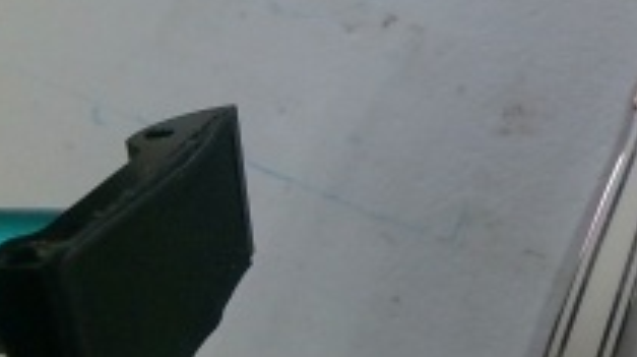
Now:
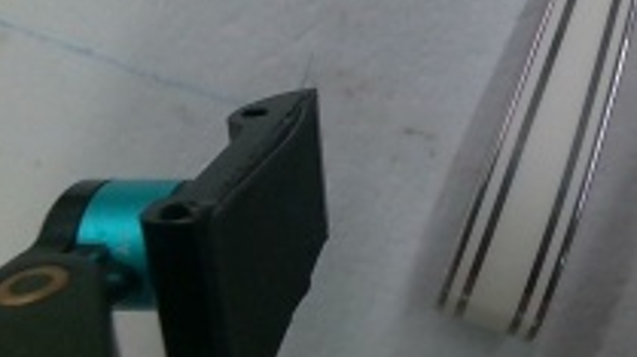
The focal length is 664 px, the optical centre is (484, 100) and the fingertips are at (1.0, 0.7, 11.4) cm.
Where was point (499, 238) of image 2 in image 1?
[580, 317]
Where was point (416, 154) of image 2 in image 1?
[532, 267]
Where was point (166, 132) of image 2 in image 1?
[377, 249]
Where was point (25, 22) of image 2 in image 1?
[301, 179]
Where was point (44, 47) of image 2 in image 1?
[309, 194]
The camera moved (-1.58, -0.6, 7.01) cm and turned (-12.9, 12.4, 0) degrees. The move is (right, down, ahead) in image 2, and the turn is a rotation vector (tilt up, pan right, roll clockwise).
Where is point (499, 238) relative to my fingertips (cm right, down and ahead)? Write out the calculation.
Match in image 1: (580, 317)
Lens distortion: small
With the camera's turn undone = (580, 317) rotated by (12.9, -12.4, 0) degrees = (434, 159)
Disparity in y = 159 − 238 = -79 px
Pixels from centre = 159 − 100 = 59 px
Depth = (focal length × move down − pixels from centre × move ahead) / disparity = (664 × (-0.6) − 59 × 7.01) / (-79) = (-398.4 − 413.59) / (-79) = -811.99 / (-79) = 10.3 cm
Right of the camera = (x − centre x) × depth / focal length = (499 − 484) × 10.3 / 664 = 0.2 cm
Down from the camera = (y − centre y) × depth / focal length = (238 − 100) × 10.3 / 664 = 2.1 cm
Offset = (right, down, depth) − fingertips = (0.2, 2.1, 10.3) − (1.0, 0.7, 11.4) = (-0.8, 1.4, -1.1) cm
If I closed now, would that point be between the fingertips? maybe
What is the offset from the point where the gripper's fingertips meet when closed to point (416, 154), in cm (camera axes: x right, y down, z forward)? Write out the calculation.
Match in image 1: (532, 267)
Lens distortion: small
With the camera's turn undone = (532, 267) rotated by (12.9, -12.4, 0) degrees = (388, 114)
Disparity in y = 114 − 154 = -40 px
Pixels from centre = 114 − 100 = 14 px
Depth = (focal length × move down − pixels from centre × move ahead) / disparity = (664 × (-0.6) − 14 × 7.01) / (-40) = (-398.4 − 98.14) / (-40) = -496.54 / (-40) = 12.4 cm
Right of the camera = (x − centre x) × depth / focal length = (416 − 484) × 12.4 / 664 = -1.3 cm
Down from the camera = (y − centre y) × depth / focal length = (154 − 100) × 12.4 / 664 = 1.0 cm
Offset = (right, down, depth) − fingertips = (-1.3, 1.0, 12.4) − (1.0, 0.7, 11.4) = (-2.3, 0.3, 1.0) cm
If I closed now, would that point be between the fingertips? maybe
